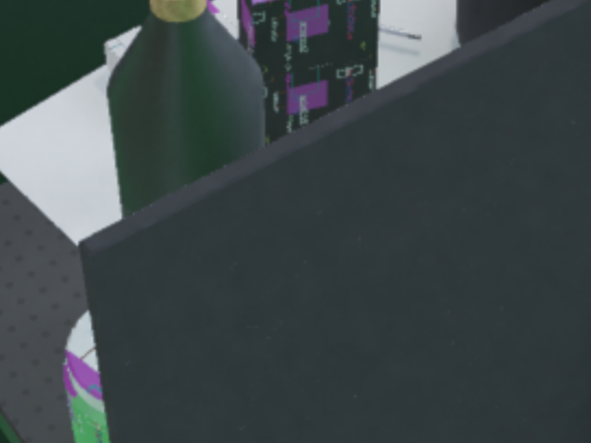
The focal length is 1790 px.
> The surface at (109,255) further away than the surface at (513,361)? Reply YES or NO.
NO
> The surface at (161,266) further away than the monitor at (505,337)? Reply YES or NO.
NO
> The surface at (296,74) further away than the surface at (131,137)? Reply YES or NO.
YES
